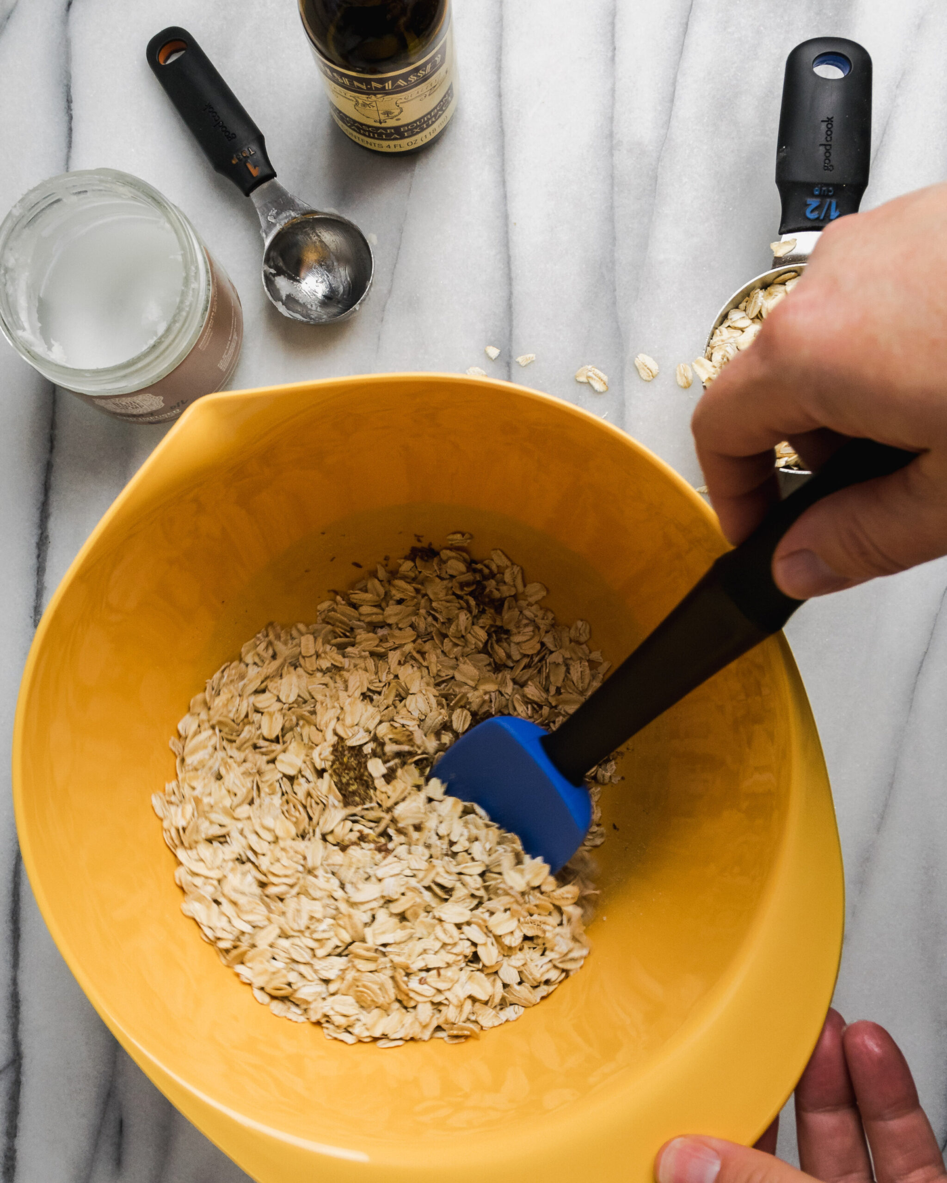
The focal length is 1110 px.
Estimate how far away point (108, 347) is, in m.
0.45
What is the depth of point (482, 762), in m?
0.45
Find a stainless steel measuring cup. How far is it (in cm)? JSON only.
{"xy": [817, 161], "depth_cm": 44.0}
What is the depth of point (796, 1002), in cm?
36.2
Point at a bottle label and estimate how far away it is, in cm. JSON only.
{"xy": [394, 100], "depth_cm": 42.8}
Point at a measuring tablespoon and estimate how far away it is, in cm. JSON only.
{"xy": [288, 224], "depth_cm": 46.4}
